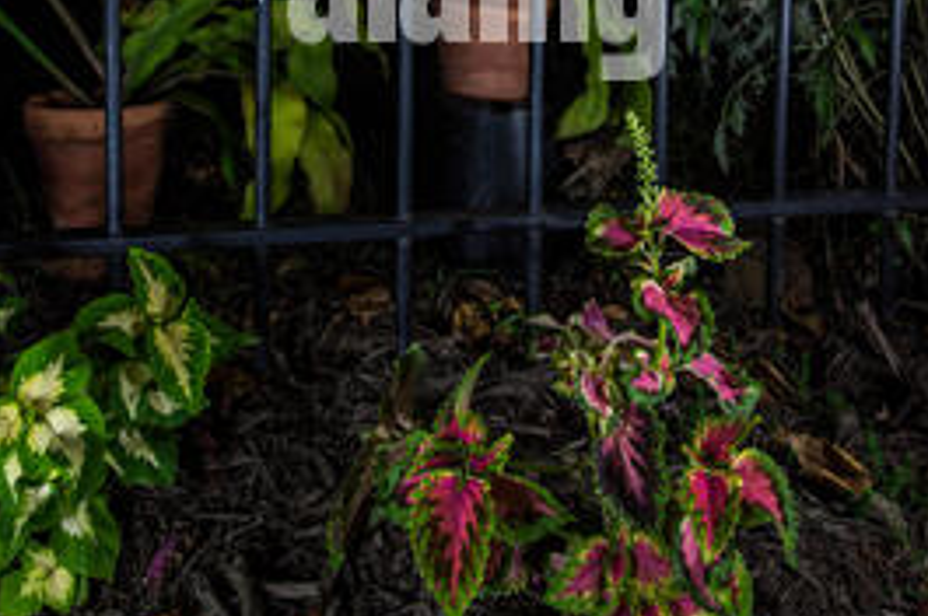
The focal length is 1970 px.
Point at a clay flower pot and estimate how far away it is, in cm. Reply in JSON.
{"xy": [85, 159], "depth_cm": 212.8}
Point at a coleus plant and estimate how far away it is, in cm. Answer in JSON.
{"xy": [625, 481], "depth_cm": 152.2}
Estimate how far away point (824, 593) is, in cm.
162.7
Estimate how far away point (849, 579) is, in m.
1.644
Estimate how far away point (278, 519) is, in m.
1.687
